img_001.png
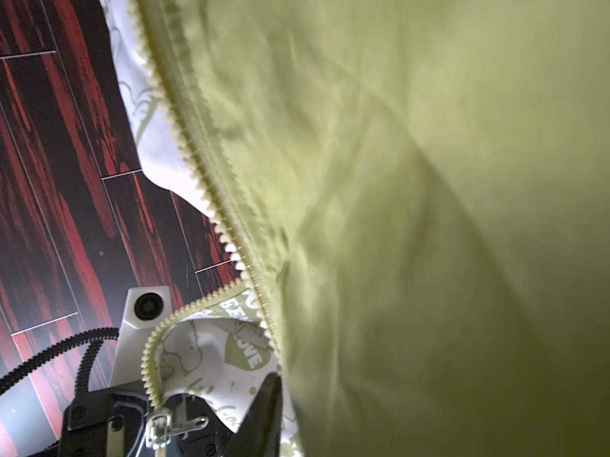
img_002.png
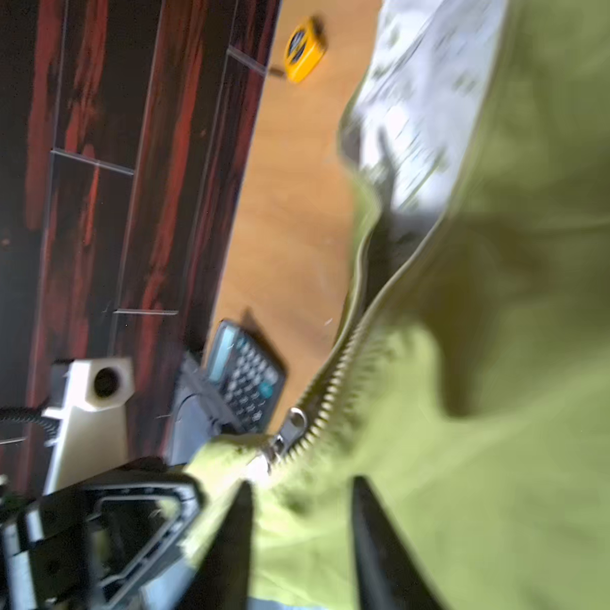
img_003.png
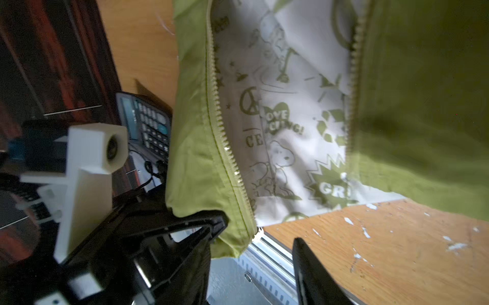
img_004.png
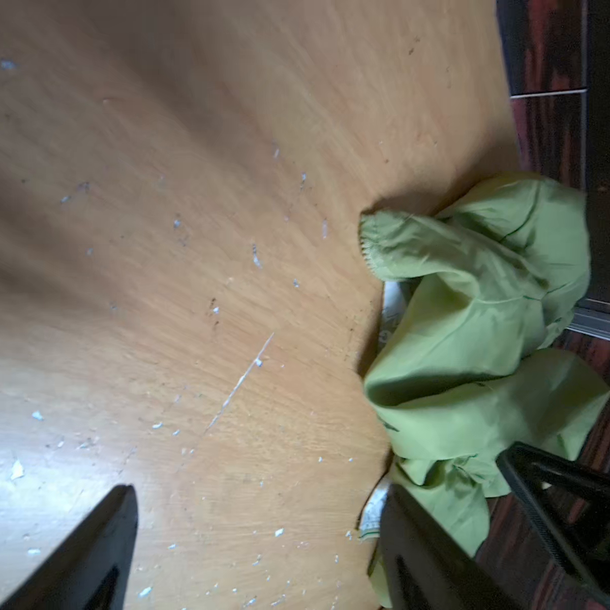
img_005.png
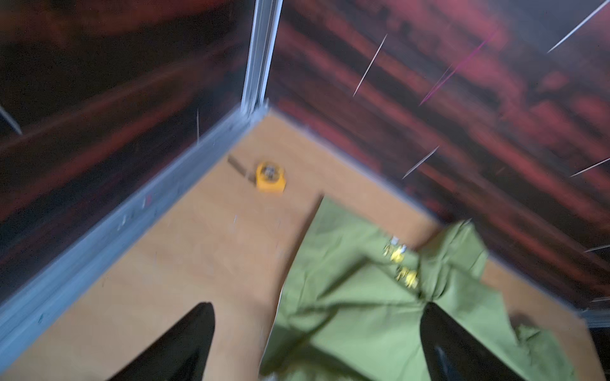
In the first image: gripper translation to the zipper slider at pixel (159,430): 8.6 cm to the left, 8.6 cm down, 3.7 cm forward.
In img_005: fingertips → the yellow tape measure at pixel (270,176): 37.3 cm.
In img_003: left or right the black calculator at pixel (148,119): Left.
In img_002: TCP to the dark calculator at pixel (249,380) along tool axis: 34.2 cm.
